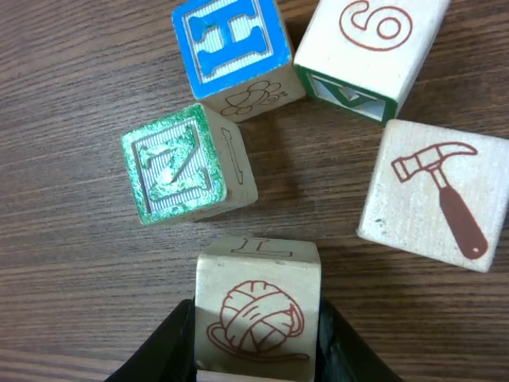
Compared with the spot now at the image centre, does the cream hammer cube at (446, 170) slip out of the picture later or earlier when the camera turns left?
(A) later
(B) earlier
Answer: B
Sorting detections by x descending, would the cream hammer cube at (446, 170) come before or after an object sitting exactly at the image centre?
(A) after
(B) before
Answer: B
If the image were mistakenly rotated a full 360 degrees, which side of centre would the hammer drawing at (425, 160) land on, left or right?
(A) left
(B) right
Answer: B
